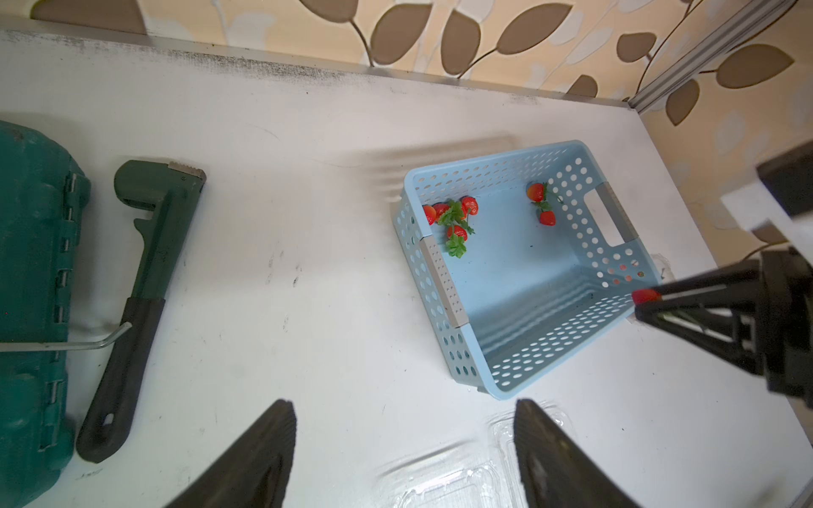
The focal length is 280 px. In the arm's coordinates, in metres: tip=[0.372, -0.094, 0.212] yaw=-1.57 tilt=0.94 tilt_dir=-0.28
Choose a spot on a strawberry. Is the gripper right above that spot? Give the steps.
Strawberry: at (470, 203)
Spot straight below the gripper: (331, 397)
Gap right in the picture ≈ 0.151 m
Gap up in the picture ≈ 0.212 m
Picture right, in the arm's axes = (cos(yaw), sin(yaw)) = (cos(-1.57), sin(-1.57)) = (0.001, -1.000)
Picture up, in the arm's axes = (-sin(yaw), cos(yaw)) = (1.000, 0.001)
Move = gap right × picture right + gap up × picture up = 0.151 × (0.001, -1.000) + 0.212 × (1.000, 0.001) = (0.212, -0.151) m
New position = tip + move = (0.372, -0.094) + (0.212, -0.151) = (0.584, -0.245) m
Distance to move = √(0.212² + (-0.151)²) = 0.260 m
Lined up (within 0.02 m)? 0.260 ≥ 0.02, so no
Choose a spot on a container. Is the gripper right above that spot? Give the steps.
Container: at (521, 302)
Spot straight below the gripper: (331, 397)
Gap right in the picture ≈ 0.230 m
Gap up in the picture ≈ 0.102 m
Picture right, in the arm's axes = (cos(yaw), sin(yaw)) = (cos(-1.57), sin(-1.57)) = (0.001, -1.000)
Picture up, in the arm's axes = (-sin(yaw), cos(yaw)) = (1.000, 0.001)
Move = gap right × picture right + gap up × picture up = 0.230 × (0.001, -1.000) + 0.102 × (1.000, 0.001) = (0.102, -0.230) m
New position = tip + move = (0.372, -0.094) + (0.102, -0.230) = (0.474, -0.324) m
Distance to move = √(0.102² + (-0.230)²) = 0.252 m
Lined up (within 0.02 m)? 0.252 ≥ 0.02, so no
